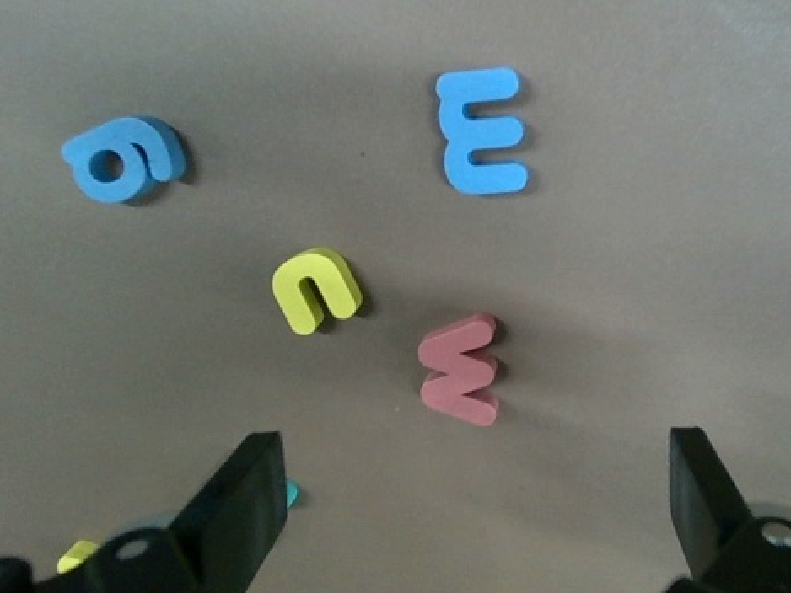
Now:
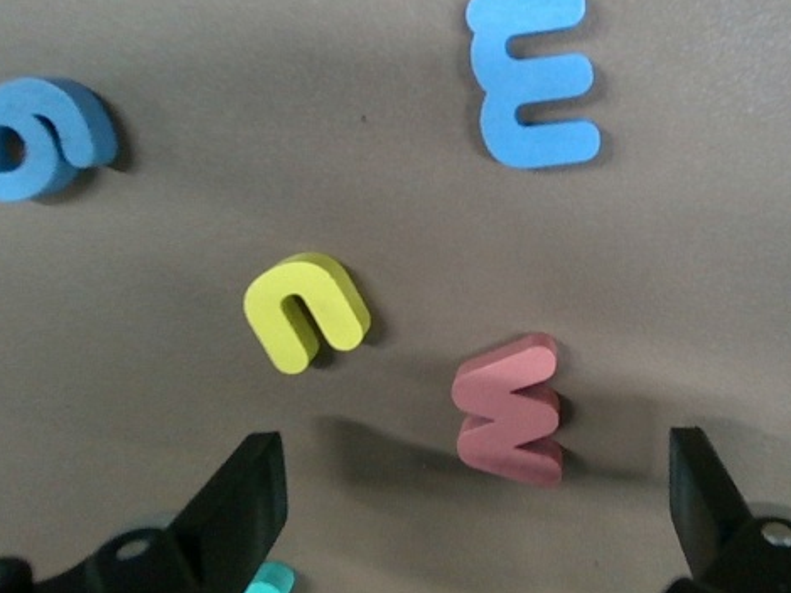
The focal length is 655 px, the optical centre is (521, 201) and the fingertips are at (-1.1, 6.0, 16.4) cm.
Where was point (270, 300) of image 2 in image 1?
[290, 281]
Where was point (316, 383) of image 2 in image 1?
[320, 342]
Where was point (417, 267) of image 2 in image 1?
[397, 260]
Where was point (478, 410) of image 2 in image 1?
[436, 366]
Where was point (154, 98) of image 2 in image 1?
[214, 133]
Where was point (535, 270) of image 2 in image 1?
[481, 266]
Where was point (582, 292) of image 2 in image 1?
[515, 283]
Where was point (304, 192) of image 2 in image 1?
[318, 204]
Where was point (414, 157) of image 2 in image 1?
[397, 182]
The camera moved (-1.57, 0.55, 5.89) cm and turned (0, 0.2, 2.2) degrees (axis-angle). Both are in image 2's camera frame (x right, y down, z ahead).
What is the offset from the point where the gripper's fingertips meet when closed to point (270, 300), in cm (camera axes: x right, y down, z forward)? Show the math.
Same point in image 1: (290, 281)
Lens distortion: small
Without the rotation = (290, 281) rotated by (0, -0.2, -2.2) degrees = (291, 290)
Parallax in x = 291 - 270 = 21 px
Pixels from centre = 291 - 521 = -230 px
Depth = (focal length * move right - pixels from centre * move ahead) / parallax = (655 * (-1.57) - (-230) * 5.89) / 21 = (-1028.35 - (-1354.7)) / 21 = 326.35 / 21 = 15.5 cm
Right of the camera = (x - centre x) * depth / focal length = (270 - 521) * 15.5 / 655 = -5.9 cm
Down from the camera = (y - centre y) * depth / focal length = (300 - 201) * 15.5 / 655 = 2.3 cm
Offset = (right, down, depth) - fingertips = (-5.9, 2.3, 15.5) - (-1.1, 6.0, 16.4) = (-4.8, -3.7, -0.9) cm
Between the fingers? no
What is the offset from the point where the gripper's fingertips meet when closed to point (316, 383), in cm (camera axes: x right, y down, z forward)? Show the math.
Same point in image 1: (320, 342)
Lens distortion: small
Without the rotation = (320, 342) rotated by (0, -0.2, -2.2) degrees = (323, 350)
Parallax in y = 350 - 383 = -33 px
Pixels from centre = 350 - 201 = 149 px
Depth = (focal length * move down - pixels from centre * move ahead) / parallax = (655 * 0.55 - 149 * 5.89) / (-33) = (360.25 - 877.61) / (-33) = -517.36 / (-33) = 15.7 cm
Right of the camera = (x - centre x) * depth / focal length = (316 - 521) * 15.7 / 655 = -4.9 cm
Down from the camera = (y - centre y) * depth / focal length = (383 - 201) * 15.7 / 655 = 4.4 cm
Offset = (right, down, depth) - fingertips = (-4.9, 4.4, 15.7) - (-1.1, 6.0, 16.4) = (-3.8, -1.6, -0.7) cm
Between the fingers? maybe
